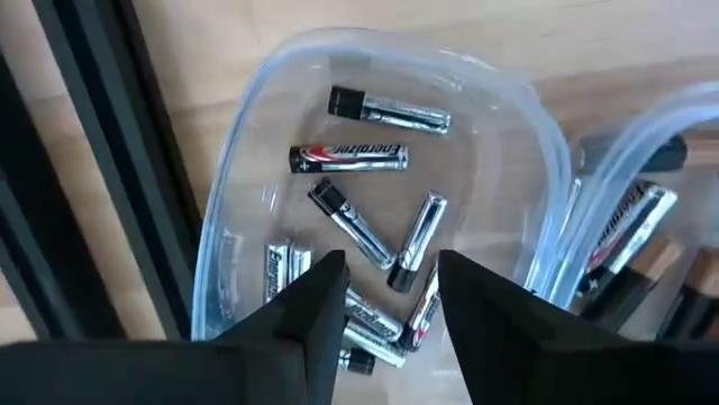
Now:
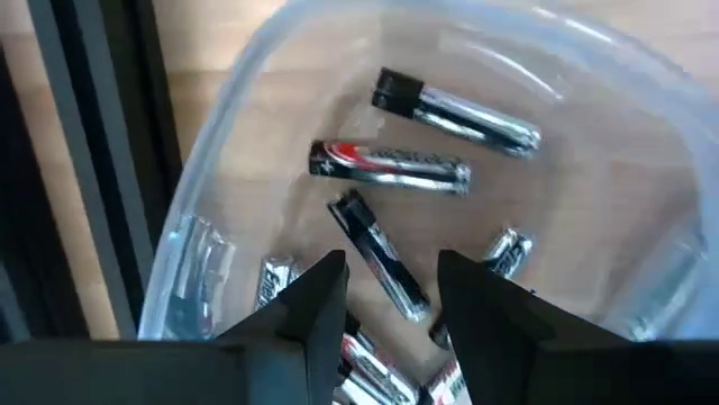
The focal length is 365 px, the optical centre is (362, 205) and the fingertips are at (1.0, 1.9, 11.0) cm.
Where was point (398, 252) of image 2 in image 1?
[366, 221]
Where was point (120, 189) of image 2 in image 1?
[149, 206]
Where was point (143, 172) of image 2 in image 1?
[164, 190]
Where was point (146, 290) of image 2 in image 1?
[191, 296]
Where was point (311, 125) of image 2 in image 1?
[288, 135]
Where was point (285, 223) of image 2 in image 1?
[279, 212]
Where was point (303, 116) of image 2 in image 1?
[281, 129]
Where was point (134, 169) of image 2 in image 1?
[155, 189]
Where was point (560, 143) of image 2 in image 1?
[464, 120]
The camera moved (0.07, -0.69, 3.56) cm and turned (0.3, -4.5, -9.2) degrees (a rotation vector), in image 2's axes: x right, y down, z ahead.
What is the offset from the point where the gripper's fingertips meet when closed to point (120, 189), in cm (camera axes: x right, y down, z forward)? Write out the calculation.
Match in image 1: (149, 206)
Lens distortion: small
With the camera's turn undone = (149, 206) rotated by (-0.3, 4.5, 9.2) degrees = (188, 177)
Shift in x = 188 - 120 = 68 px
Pixels from centre = 188 - 362 = -174 px
Depth = (focal length × move right - pixels from centre × move ahead) / shift = (365 × 0.07 - (-174) × 3.56) / 68 = (25.55 - (-619.44)) / 68 = 644.99 / 68 = 9.5 cm
Right of the camera = (x - centre x) × depth / focal length = (120 - 362) × 9.5 / 365 = -6.3 cm
Down from the camera = (y - centre y) × depth / focal length = (189 - 205) × 9.5 / 365 = -0.4 cm
Offset = (right, down, depth) - fingertips = (-6.3, -0.4, 9.5) - (1.0, 1.9, 11.0) = (-7.3, -2.3, -1.5) cm
If I closed now, would that point be between the fingertips? no
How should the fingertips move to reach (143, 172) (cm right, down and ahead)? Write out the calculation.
Match in image 1: (164, 190)
Lens distortion: small
With the camera's turn undone = (164, 190) rotated by (-0.3, 4.5, 9.2) degrees = (204, 164)
Shift in x = 204 - 143 = 61 px
Pixels from centre = 204 - 362 = -158 px
Depth = (focal length × move right - pixels from centre × move ahead) / shift = (365 × 0.07 - (-158) × 3.56) / 61 = (25.55 - (-562.48)) / 61 = 588.03 / 61 = 9.6 cm
Right of the camera = (x - centre x) × depth / focal length = (143 - 362) × 9.6 / 365 = -5.8 cm
Down from the camera = (y - centre y) × depth / focal length = (172 - 205) × 9.6 / 365 = -0.9 cm
Offset = (right, down, depth) - fingertips = (-5.8, -0.9, 9.6) - (1.0, 1.9, 11.0) = (-6.8, -2.8, -1.4) cm
If I closed now, would that point be between the fingertips? no
